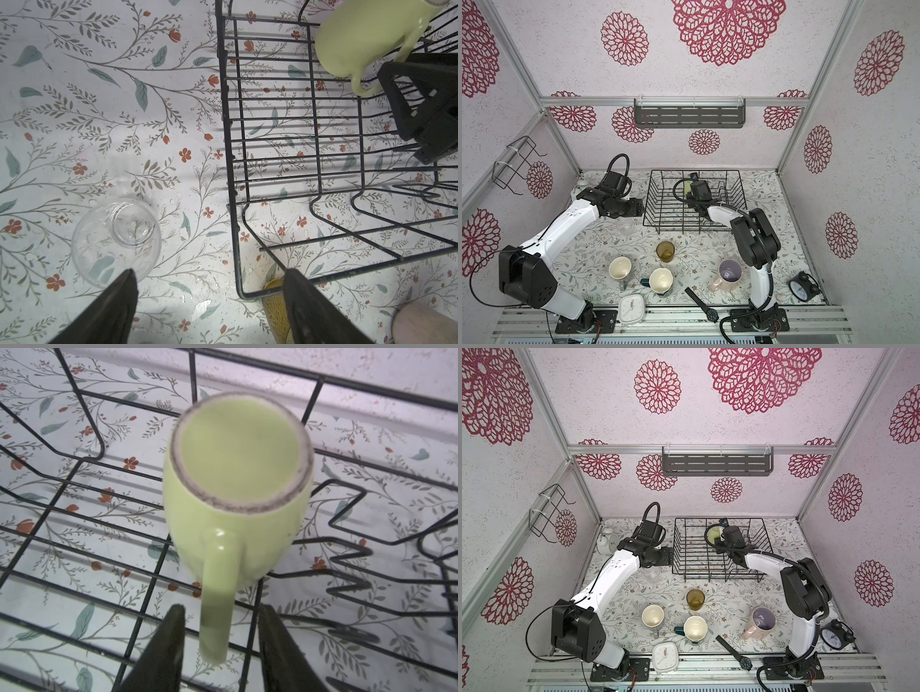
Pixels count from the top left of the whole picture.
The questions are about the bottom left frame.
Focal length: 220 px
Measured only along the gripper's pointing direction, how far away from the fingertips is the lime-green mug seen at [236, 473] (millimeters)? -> Around 13mm.
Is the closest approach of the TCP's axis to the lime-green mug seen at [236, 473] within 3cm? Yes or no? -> No.
